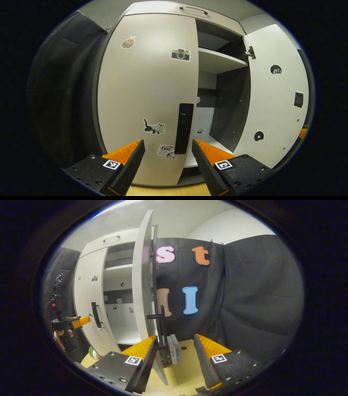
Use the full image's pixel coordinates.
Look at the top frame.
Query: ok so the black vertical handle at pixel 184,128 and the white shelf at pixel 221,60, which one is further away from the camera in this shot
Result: white shelf
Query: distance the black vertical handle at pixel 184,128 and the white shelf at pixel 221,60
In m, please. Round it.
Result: 0.30
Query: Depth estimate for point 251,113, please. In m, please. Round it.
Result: 0.27
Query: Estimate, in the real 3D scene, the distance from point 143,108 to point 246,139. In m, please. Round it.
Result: 0.38
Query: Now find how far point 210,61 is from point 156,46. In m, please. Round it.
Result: 0.23
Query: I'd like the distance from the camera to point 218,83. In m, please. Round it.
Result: 0.52
